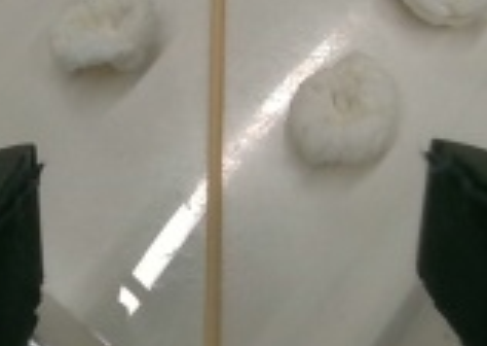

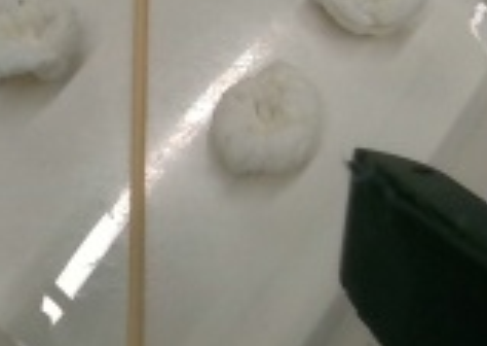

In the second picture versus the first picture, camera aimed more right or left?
right
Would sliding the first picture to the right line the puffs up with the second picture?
no
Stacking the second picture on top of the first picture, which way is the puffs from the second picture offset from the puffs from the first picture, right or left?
left
